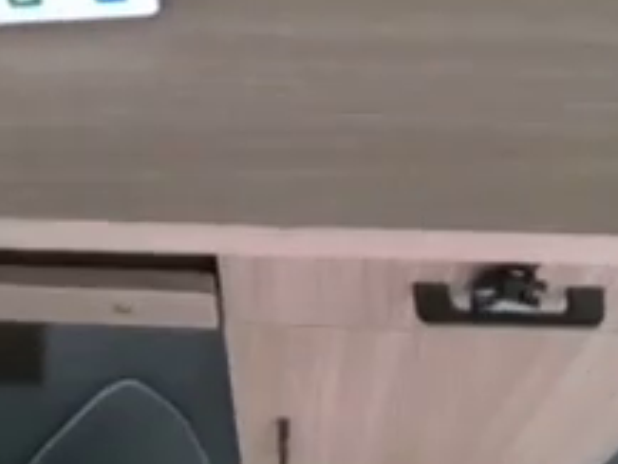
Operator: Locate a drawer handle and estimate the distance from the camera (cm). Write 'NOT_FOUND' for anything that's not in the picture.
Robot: (508, 297), 51.5 centimeters
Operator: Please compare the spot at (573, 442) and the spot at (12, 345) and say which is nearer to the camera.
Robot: the spot at (573, 442)
